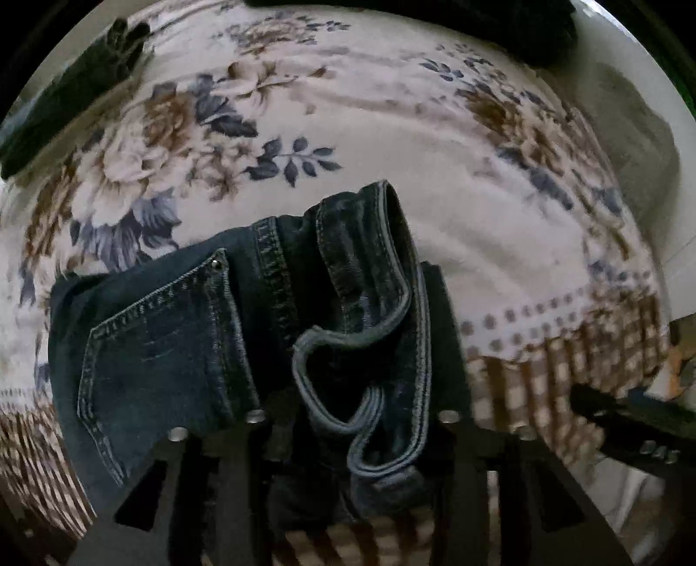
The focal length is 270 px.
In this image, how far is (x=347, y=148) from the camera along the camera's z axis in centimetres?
20.0

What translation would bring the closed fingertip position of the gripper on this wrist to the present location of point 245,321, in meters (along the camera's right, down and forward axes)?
(-0.056, -0.020, 0.004)

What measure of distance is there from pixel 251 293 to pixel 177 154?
0.620 feet

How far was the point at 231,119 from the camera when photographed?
202 millimetres

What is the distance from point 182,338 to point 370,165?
0.610 feet

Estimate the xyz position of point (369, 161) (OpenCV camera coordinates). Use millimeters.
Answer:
(15, -108, 199)

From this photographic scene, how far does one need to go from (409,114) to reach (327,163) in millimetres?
106

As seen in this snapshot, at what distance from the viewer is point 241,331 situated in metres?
0.134

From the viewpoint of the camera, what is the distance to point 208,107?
0.670ft

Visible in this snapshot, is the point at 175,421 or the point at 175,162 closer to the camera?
the point at 175,421

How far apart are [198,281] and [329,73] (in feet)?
0.873

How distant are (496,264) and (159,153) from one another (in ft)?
1.110

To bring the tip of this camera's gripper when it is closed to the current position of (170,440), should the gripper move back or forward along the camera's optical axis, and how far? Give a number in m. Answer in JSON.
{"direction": "back", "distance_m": 0.067}

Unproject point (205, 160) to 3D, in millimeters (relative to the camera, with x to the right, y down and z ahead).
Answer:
(-130, -119, 192)

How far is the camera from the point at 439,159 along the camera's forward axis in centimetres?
20.6

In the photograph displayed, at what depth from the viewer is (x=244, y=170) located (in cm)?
19.2

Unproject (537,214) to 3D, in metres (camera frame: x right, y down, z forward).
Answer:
(0.182, -0.078, 0.206)

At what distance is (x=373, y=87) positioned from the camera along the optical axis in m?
0.224

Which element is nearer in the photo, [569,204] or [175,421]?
[175,421]

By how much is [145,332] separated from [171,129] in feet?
0.718

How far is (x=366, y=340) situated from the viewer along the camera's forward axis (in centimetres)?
10.0

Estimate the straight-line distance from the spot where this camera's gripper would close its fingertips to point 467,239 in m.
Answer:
0.139

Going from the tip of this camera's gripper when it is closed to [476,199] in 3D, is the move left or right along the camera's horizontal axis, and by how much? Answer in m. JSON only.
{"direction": "right", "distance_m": 0.108}

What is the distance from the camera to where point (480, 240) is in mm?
197
